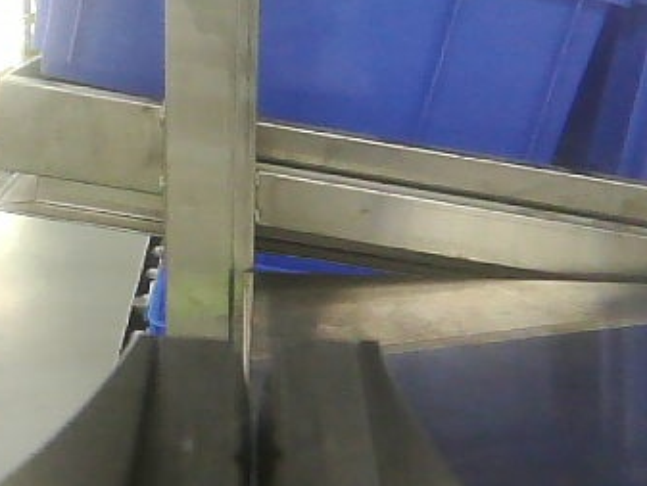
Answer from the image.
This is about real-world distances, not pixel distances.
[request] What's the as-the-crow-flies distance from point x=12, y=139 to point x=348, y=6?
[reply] 279 mm
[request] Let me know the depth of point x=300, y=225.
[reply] 652 mm
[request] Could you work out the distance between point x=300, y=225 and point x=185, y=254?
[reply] 83 mm
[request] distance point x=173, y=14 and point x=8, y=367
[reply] 1547 mm
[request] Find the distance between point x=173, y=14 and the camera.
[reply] 583 mm
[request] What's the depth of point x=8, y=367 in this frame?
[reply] 1963 mm
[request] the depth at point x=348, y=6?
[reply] 737 mm
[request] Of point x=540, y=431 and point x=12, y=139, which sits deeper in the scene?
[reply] point x=12, y=139
